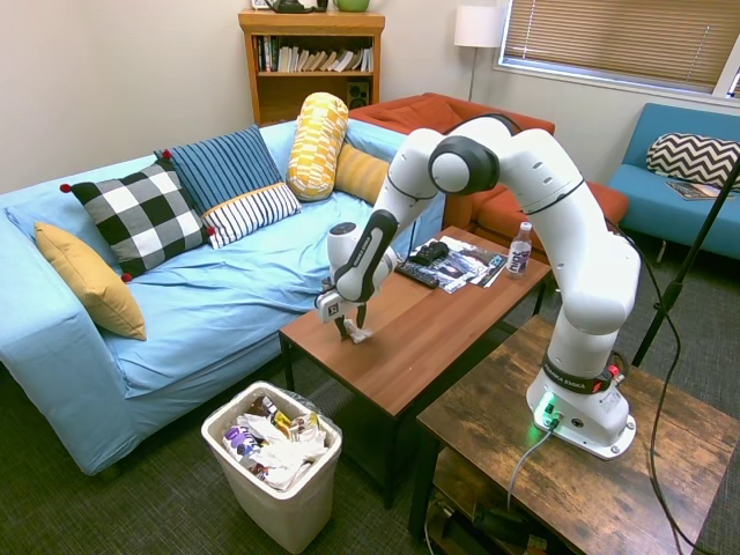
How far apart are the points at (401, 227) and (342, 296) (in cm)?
33.1
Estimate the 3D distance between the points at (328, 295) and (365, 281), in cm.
20.3
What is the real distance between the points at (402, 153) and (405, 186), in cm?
6.5
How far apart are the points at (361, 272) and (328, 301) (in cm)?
20.4
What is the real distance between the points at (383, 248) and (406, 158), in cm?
18.9
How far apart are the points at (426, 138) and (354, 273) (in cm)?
33.0
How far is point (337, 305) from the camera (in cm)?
121.0
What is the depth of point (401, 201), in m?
0.927
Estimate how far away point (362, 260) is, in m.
0.997
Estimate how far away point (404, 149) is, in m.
0.897
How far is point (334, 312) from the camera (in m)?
1.215
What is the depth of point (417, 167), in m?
0.876
